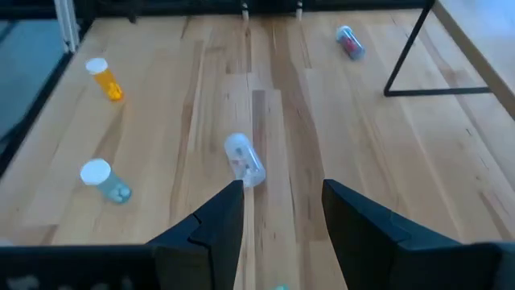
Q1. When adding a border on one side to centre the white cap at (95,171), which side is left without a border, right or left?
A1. right

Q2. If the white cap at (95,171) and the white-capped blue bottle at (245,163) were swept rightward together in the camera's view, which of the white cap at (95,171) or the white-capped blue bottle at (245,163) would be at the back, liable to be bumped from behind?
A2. the white cap

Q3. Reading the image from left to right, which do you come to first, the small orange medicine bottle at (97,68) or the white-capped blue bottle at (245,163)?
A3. the small orange medicine bottle

